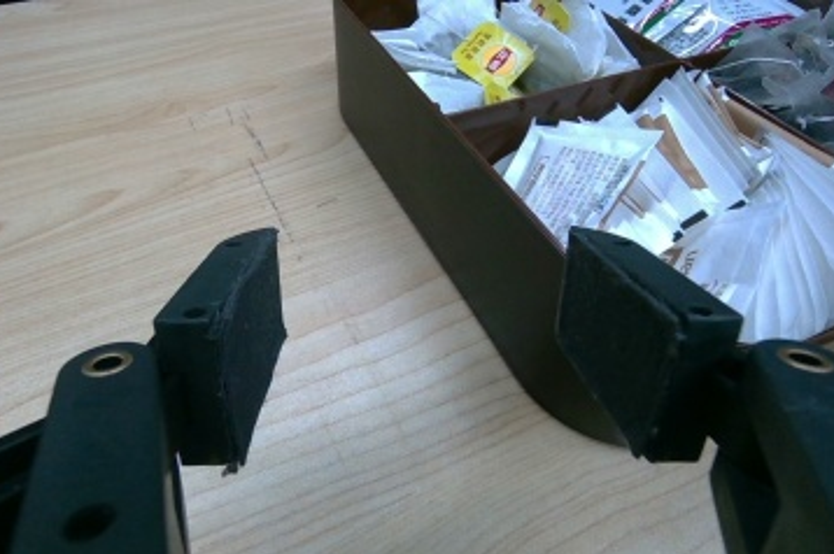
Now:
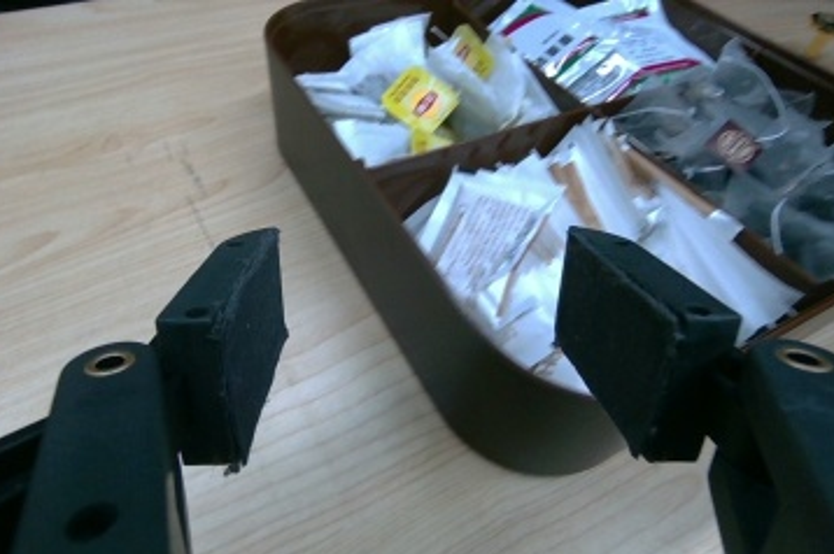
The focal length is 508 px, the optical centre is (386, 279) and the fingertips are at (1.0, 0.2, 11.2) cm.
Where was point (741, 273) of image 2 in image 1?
out of view
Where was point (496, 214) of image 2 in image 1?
[582, 164]
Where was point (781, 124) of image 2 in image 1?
out of view
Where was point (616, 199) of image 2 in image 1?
[717, 150]
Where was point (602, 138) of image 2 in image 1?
[698, 88]
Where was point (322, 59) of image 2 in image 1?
[389, 20]
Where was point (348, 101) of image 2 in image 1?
[419, 55]
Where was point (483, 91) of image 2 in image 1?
[563, 43]
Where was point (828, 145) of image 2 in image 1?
out of view
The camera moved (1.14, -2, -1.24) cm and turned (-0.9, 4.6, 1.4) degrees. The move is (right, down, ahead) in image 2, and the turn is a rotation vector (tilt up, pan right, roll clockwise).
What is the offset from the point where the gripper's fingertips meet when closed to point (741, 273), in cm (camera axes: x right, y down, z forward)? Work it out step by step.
Match in image 1: out of view, so can't triangulate
Depth by eye ≈ 17.3 cm
Right of the camera = (x - centre x) * depth / focal length = (741 - 386) * 17.3 / 508 = 12.1 cm
Down from the camera = (y - centre y) * depth / focal length = (273 - 279) * 17.3 / 508 = -0.2 cm
From the fingertips = (right, down, depth) - fingertips = (12.1, -0.2, 17.3) - (1.0, 0.2, 11.2) = (11.1, -0.4, 6.1) cm
Would the fingertips close on that exact spot? no
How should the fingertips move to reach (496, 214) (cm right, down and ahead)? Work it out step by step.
Match in image 1: (582, 164)
Lens distortion: small
Corrected for the turn = (582, 164) rotated by (0.9, -4.6, -1.4) degrees = (534, 155)
Shift in y = 155 - 214 = -59 px
Pixels from centre = 155 - 279 = -124 px
Depth = (focal length * move down - pixels from centre * move ahead) / shift = (508 * (-2) - (-124) * (-1.24)) / (-59) = (-1016 - 153.76) / (-59) = -1169.76 / (-59) = 19.8 cm
Right of the camera = (x - centre x) * depth / focal length = (496 - 386) * 19.8 / 508 = 4.3 cm
Down from the camera = (y - centre y) * depth / focal length = (214 - 279) * 19.8 / 508 = -2.5 cm
From the fingertips = (right, down, depth) - fingertips = (4.3, -2.5, 19.8) - (1.0, 0.2, 11.2) = (3.3, -2.7, 8.6) cm
Would the fingertips close on that exact spot? no
